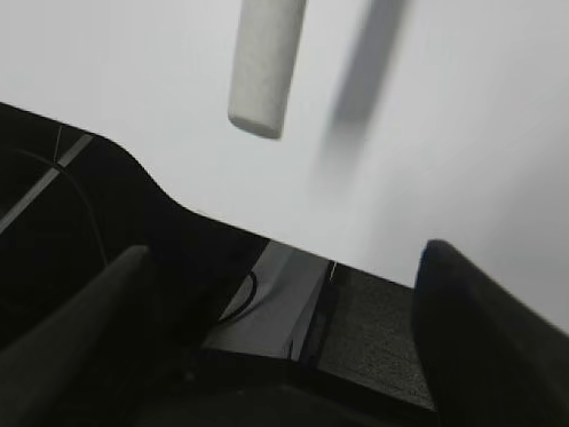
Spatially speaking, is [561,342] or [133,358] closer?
[561,342]

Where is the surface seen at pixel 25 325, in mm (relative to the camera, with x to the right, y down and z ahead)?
(-235, 101, 528)

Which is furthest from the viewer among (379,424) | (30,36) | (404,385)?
(404,385)

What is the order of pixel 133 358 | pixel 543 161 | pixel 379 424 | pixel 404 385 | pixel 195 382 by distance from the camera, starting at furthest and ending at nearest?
pixel 404 385, pixel 195 382, pixel 379 424, pixel 543 161, pixel 133 358

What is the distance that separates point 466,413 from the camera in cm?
9.6

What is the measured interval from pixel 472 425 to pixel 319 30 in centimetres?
21.0

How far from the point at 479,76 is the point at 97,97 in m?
0.19

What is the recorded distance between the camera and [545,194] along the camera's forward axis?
26.6cm

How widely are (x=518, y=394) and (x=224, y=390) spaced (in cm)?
32.2

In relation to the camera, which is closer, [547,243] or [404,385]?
[547,243]

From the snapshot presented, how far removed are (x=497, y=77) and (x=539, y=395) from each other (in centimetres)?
21.5

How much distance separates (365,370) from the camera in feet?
3.75

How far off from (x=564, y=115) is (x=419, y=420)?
21.3 centimetres

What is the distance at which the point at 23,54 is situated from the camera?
297 mm

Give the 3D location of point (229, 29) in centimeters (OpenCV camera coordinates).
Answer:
(-2.7, -9.1, 27.2)

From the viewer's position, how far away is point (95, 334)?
0.09 metres

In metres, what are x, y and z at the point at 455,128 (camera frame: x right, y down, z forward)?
(0.082, -0.040, 0.265)

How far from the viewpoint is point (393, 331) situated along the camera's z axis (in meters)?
1.11

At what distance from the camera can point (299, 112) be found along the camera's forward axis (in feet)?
0.91

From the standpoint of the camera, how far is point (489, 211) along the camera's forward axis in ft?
0.90

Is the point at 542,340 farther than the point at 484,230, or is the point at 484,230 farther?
the point at 484,230

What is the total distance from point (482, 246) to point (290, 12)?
17.3cm

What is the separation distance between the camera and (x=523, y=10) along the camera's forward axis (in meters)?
0.25
